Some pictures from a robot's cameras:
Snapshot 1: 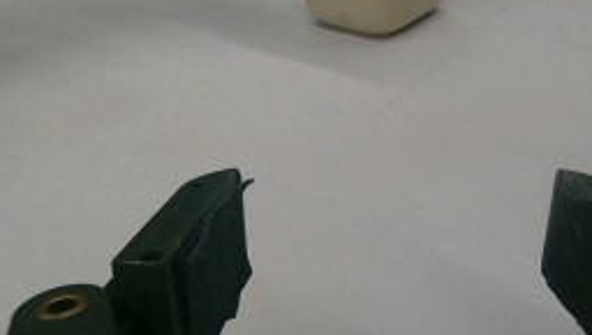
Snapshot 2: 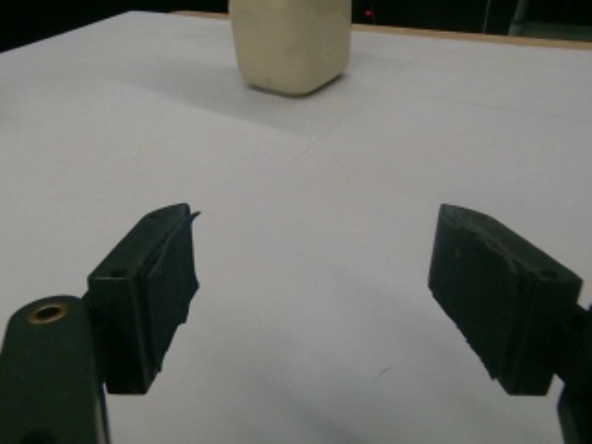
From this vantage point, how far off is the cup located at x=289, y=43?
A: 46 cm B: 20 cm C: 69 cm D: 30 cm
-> D
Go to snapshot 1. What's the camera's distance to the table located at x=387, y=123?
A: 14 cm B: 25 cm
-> B
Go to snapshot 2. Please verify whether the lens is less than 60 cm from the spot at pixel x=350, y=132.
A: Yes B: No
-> A
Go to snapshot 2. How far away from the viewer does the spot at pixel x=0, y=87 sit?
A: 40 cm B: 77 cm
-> A
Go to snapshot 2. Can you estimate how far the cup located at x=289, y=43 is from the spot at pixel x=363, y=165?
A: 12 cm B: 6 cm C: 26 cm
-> A
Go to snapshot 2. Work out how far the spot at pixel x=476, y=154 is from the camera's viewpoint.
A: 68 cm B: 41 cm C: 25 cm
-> C
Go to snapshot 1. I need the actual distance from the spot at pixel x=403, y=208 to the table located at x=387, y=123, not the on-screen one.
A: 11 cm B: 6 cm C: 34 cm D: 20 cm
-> B
